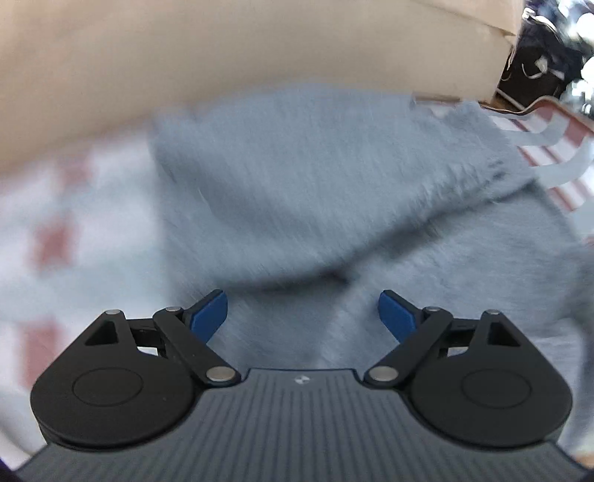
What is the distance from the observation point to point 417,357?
6.8 cm

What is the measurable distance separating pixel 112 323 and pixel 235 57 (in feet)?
1.32

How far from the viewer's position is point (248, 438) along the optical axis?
0.04 metres

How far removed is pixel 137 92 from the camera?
1.017 feet

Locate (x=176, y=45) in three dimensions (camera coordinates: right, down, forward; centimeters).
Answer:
(-17.6, -28.6, 28.2)

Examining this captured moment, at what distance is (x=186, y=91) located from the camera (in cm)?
34.3

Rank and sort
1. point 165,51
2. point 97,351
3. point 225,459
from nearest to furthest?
point 225,459
point 97,351
point 165,51

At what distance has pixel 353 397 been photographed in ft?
0.18

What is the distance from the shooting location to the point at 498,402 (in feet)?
0.14

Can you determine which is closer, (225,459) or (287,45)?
(225,459)

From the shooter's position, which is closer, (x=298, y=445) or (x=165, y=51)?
(x=298, y=445)

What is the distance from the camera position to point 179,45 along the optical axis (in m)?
0.28

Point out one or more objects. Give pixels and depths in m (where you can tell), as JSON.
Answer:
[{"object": "grey fuzzy sweater", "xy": [316, 193]}, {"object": "red-and-white checked cloth", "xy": [48, 237]}, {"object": "tan cushion", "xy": [223, 56], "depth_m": 0.323}]

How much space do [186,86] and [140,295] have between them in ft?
1.06

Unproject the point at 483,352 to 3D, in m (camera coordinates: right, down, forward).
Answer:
(0.053, 0.030, 0.063)

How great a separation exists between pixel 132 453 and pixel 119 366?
1.15 inches

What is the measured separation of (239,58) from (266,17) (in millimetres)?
77

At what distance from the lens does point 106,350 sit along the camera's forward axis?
6.3 centimetres
